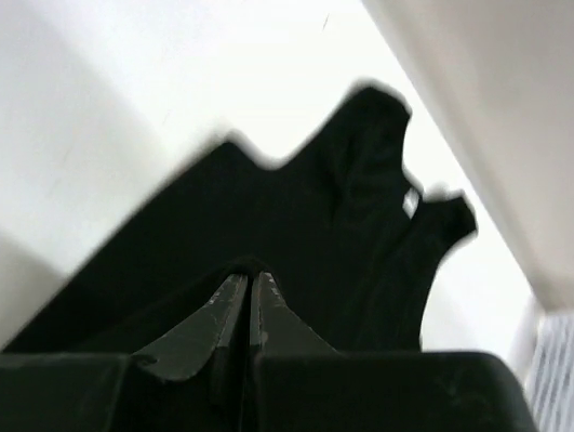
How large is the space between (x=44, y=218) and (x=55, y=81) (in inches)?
3.45

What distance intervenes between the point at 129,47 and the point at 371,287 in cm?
32.1

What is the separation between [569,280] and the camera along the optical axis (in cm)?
72.2

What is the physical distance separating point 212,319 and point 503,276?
2.225ft

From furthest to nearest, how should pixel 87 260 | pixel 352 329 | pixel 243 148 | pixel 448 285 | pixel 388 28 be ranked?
pixel 448 285
pixel 388 28
pixel 352 329
pixel 243 148
pixel 87 260

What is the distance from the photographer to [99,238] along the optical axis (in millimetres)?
275

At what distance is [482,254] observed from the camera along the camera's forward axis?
627 mm

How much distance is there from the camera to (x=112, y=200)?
0.927ft

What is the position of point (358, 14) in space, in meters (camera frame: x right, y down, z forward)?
(0.077, -0.219, 0.472)

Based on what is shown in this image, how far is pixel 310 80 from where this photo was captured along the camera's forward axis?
416 mm

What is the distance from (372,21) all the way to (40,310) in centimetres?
44.2

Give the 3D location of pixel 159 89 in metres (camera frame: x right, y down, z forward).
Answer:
(-0.095, -0.094, 0.311)

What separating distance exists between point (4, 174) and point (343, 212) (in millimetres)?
294

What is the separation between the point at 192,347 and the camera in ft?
0.262

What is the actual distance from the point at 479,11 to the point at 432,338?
37.2 cm

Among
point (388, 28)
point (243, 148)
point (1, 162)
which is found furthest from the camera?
point (388, 28)

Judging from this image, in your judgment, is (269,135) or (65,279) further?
(269,135)

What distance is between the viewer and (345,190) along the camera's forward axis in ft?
1.426

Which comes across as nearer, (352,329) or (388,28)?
(352,329)

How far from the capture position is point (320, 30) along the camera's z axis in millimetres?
430

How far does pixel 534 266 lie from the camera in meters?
0.730

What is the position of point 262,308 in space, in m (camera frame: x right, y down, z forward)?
(-0.006, 0.023, 0.105)

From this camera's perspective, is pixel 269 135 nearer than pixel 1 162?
No
